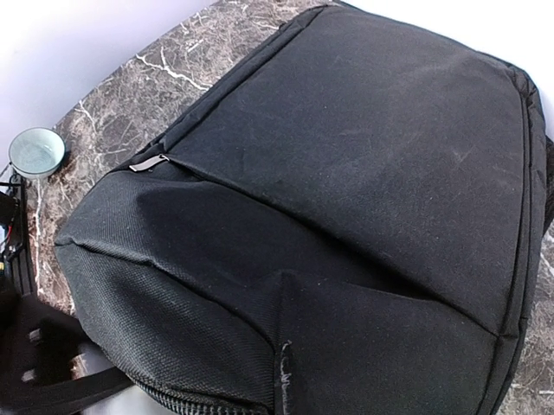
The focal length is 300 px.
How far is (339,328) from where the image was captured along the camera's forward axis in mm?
131

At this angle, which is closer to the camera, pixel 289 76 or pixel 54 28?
pixel 289 76

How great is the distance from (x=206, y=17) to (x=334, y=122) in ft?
1.641

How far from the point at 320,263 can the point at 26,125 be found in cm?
73.5

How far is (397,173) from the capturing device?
0.185 metres

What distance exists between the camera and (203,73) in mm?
444

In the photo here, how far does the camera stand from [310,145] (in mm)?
206

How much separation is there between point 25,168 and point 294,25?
50.0 centimetres

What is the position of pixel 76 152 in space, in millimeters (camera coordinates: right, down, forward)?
(-355, -101, 461)

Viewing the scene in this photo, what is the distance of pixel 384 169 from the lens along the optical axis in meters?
0.188

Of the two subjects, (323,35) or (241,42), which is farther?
(241,42)

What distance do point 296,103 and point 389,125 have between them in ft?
0.246

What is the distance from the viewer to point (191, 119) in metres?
0.222

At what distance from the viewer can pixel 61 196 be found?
0.427 metres

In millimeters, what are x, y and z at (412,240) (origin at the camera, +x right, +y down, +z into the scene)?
(86, 20, 163)

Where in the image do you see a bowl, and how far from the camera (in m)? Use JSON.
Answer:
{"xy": [36, 152], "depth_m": 0.444}

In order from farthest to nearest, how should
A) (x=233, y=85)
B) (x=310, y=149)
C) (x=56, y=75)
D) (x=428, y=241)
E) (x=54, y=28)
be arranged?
(x=56, y=75)
(x=54, y=28)
(x=233, y=85)
(x=310, y=149)
(x=428, y=241)

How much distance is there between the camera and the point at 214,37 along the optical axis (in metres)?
0.485
